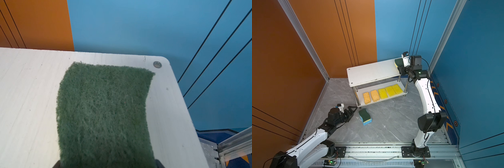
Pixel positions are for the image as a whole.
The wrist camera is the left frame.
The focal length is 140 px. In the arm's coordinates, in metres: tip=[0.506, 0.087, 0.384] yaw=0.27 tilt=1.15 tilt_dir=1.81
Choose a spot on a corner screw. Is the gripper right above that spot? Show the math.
Corner screw: at (157, 64)
Where the gripper would land: (109, 167)
Offset right in the picture ≈ 0.074 m
Offset up in the picture ≈ 0.129 m
Picture right, in the arm's axes = (cos(yaw), sin(yaw)) = (cos(0.27), sin(0.27)) = (0.964, 0.267)
Picture up, in the arm's axes = (-sin(yaw), cos(yaw)) = (-0.267, 0.964)
Move = offset right × picture right + offset up × picture up = 0.074 × (0.964, 0.267) + 0.129 × (-0.267, 0.964) = (0.037, 0.144) m
New position = tip + move = (0.506, 0.087) + (0.037, 0.144) = (0.543, 0.231) m
Distance to move = √(0.037² + 0.144²) = 0.149 m
Lined up (within 0.02 m)? 0.149 ≥ 0.02, so no
